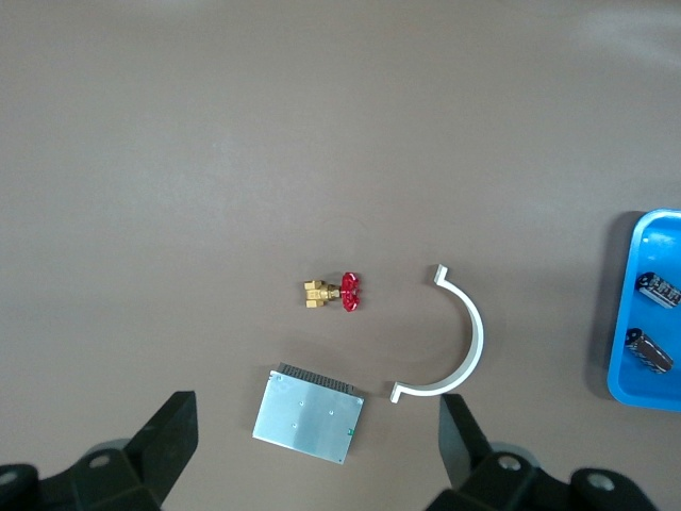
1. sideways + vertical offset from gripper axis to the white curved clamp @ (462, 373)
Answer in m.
0.170 to the right / 0.125 down
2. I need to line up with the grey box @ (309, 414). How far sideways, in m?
0.037 to the left
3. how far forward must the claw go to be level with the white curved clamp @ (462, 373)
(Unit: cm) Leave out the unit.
38.4
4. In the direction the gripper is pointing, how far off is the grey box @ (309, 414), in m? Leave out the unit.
0.373
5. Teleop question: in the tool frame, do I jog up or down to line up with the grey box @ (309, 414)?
down
